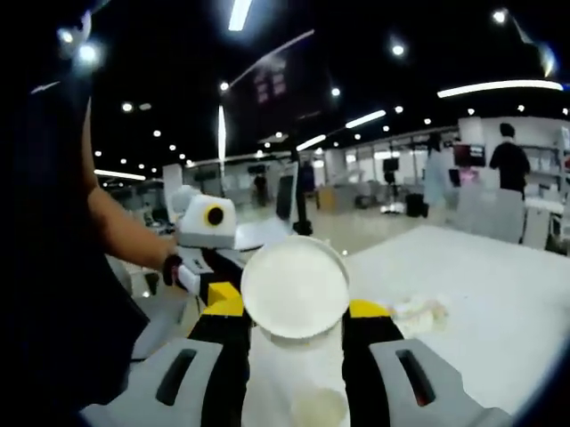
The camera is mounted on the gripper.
Query: Could you tell me how far apart the surface at 377,231 and the surface at 268,253 really are? Roughly is fine. Spell it out.
Result: three hundred seventy-two centimetres
Query: How much greater is the camera distance to the surface at 362,176 than to the surface at 349,249? Roughly is fine. Spell it out.
Result: two hundred nineteen centimetres
Query: Tell me the depth offset from the surface at 197,238 to the surface at 377,231. Roughly is fine. Spell it out.
Result: three hundred twenty-two centimetres
Query: If I'm looking through this camera, how far away is the surface at 268,253? Roughly is fine. Spell it out.
Result: ten centimetres
Query: how far away is the surface at 373,204 from the camera in this shot
Roughly is fine. Spell it out.
Result: four hundred eighty-two centimetres
Query: Please estimate how far the surface at 349,249 lies from the surface at 373,204. Roughly is fine. Spell it out.
Result: two hundred fifty-three centimetres
